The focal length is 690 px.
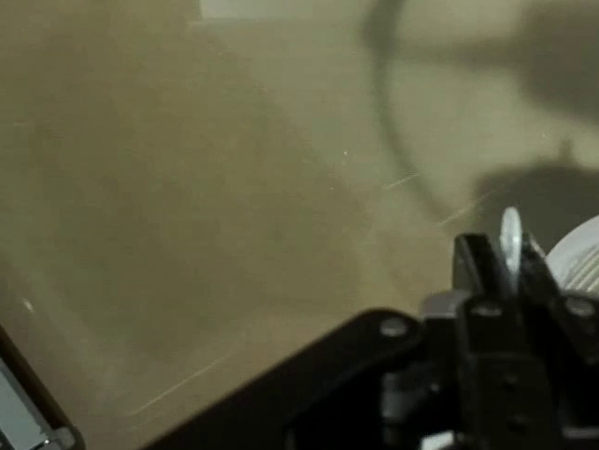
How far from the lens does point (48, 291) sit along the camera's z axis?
0.61m

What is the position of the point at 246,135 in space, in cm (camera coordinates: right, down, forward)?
(-3.3, -5.8, 44.5)

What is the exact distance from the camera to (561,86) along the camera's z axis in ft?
1.05

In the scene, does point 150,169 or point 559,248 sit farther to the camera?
point 150,169

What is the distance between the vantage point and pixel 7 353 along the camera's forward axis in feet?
2.10

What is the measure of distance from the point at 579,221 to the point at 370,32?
0.15m

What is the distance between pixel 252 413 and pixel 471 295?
0.188 ft

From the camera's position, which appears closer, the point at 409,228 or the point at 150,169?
the point at 409,228

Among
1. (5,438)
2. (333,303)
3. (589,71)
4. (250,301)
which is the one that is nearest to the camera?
(589,71)

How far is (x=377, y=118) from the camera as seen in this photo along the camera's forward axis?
38.6 centimetres

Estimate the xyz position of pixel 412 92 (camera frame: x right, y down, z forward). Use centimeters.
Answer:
(6.2, -7.3, 36.9)

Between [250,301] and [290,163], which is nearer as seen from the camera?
[290,163]

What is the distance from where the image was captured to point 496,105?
342 mm

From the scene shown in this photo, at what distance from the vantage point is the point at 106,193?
54.1 centimetres

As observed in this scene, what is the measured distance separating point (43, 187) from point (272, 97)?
0.25 meters

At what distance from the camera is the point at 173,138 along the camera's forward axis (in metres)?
0.48

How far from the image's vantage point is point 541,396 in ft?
0.30

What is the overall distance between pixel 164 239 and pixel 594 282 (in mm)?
334

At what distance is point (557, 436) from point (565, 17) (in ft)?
0.90

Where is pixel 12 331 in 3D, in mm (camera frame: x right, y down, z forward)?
(-256, 96, 654)

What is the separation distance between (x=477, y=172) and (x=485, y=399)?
281 millimetres

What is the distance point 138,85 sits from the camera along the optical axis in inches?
19.21

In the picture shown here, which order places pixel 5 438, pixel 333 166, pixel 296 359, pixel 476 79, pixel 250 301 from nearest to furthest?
1. pixel 296 359
2. pixel 476 79
3. pixel 333 166
4. pixel 250 301
5. pixel 5 438
